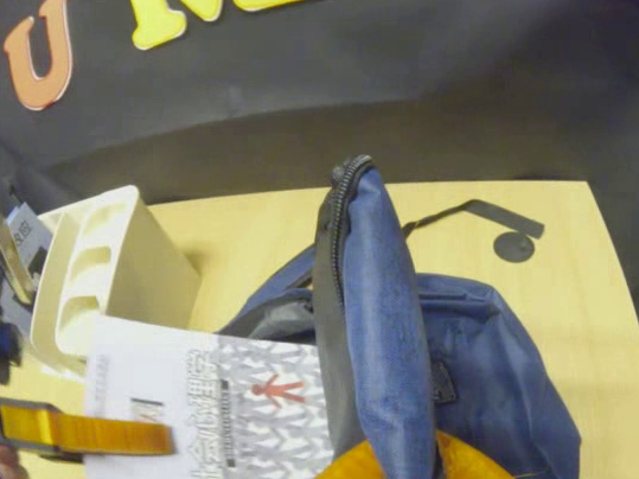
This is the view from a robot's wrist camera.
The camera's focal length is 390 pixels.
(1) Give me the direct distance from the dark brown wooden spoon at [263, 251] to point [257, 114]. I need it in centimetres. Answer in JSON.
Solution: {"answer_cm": null}
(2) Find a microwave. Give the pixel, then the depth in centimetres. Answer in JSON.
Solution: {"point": null, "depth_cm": null}
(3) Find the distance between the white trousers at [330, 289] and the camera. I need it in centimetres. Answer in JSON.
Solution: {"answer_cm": null}
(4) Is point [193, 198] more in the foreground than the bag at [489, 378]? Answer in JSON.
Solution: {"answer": false}
